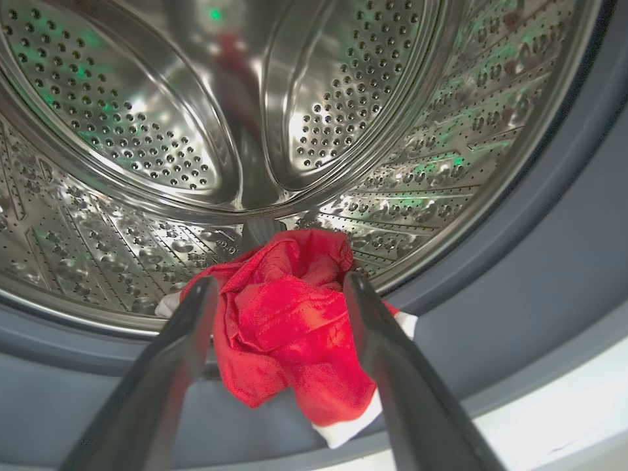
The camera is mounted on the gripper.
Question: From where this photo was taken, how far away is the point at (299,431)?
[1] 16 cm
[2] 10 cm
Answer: 1

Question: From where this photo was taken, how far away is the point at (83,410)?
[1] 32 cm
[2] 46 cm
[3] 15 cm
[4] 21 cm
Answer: 3

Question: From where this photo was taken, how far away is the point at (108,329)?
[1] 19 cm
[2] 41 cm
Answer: 1

